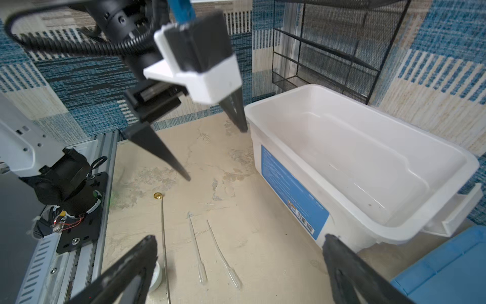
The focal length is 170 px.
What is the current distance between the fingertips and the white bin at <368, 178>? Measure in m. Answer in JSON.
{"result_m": 0.427}
